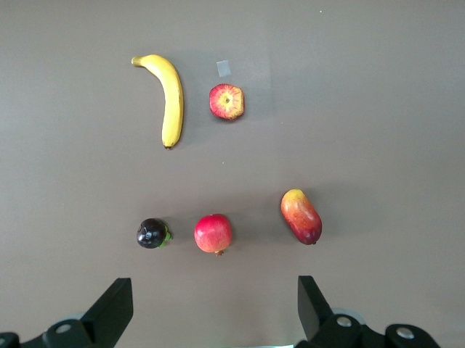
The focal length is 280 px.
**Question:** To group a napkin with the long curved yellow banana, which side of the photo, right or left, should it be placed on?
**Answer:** left

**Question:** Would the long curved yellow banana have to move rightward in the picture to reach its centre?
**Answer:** yes

